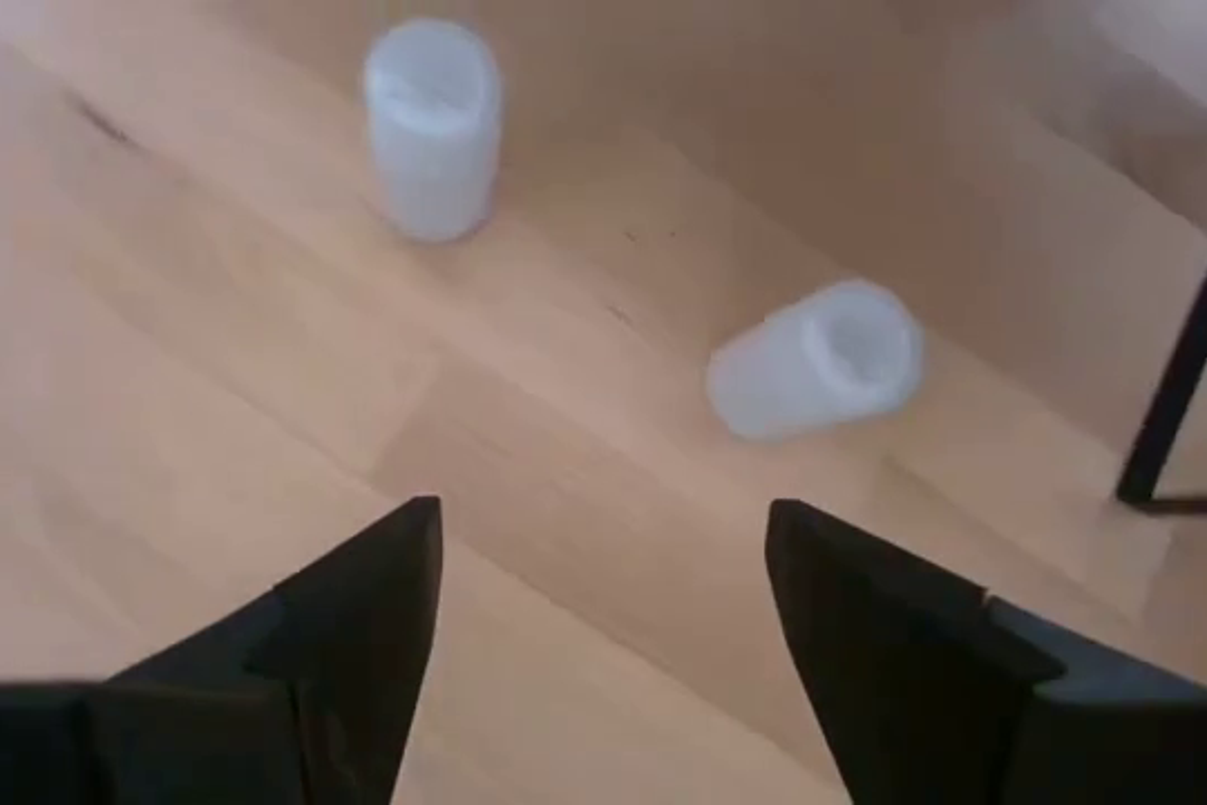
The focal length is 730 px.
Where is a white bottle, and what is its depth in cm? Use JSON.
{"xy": [432, 77], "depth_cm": 16.3}
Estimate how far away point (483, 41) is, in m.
0.232
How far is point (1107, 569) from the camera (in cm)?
23.4
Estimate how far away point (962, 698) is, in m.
0.066
